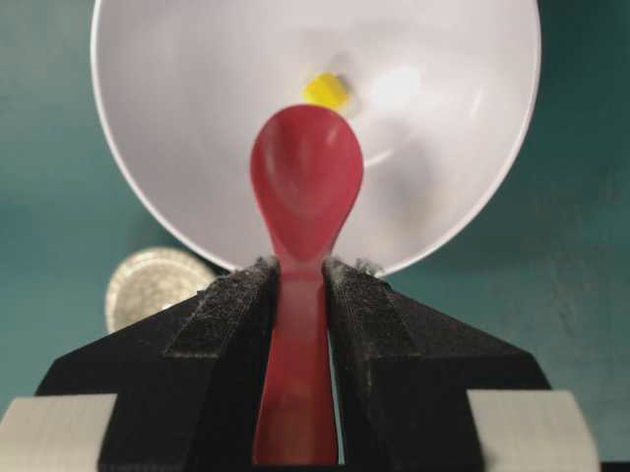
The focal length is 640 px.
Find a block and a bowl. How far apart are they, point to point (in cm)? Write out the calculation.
Block: pixel (325, 90), depth ≈ 24.1 cm
Bowl: pixel (198, 118), depth ≈ 24.9 cm
Difference in the image plane ≈ 5.0 cm
Depth difference = 24.9 - 24.1 = 0.8 cm
Distance = sqrt(difference in the image plane^2 + depth difference^2) = sqrt(5.0^2 + 0.8^2) = 5.1 cm
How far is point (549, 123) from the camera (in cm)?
26.0
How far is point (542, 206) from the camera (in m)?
0.271
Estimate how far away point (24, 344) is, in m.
0.358
